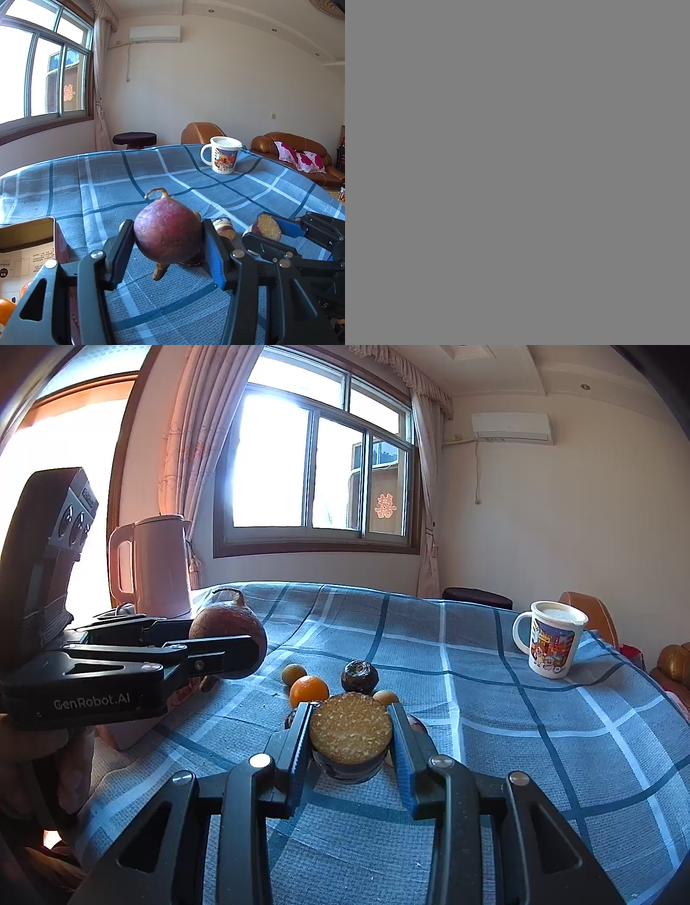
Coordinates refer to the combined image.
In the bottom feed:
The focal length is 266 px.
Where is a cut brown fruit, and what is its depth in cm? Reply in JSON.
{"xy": [350, 728], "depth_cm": 10.4}
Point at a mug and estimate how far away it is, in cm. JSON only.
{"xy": [552, 638], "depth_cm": 29.1}
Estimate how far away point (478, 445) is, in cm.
181.5
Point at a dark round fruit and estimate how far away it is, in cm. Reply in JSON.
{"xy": [359, 675], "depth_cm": 27.1}
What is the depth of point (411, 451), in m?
1.943
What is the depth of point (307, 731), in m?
0.101
